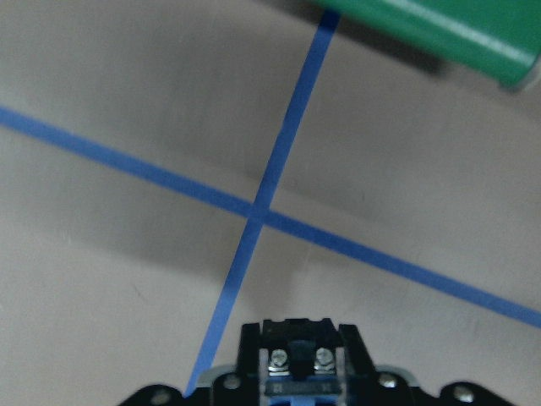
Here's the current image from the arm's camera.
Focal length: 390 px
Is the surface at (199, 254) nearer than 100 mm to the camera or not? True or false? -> false
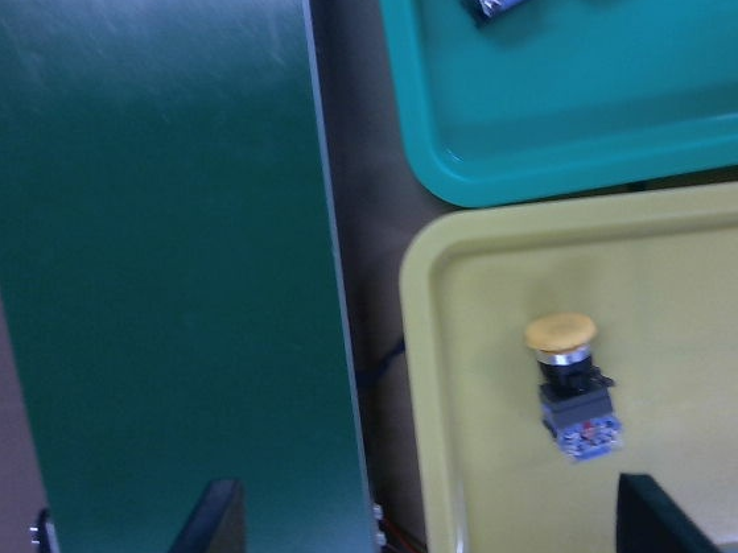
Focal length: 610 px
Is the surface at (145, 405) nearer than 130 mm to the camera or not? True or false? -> false
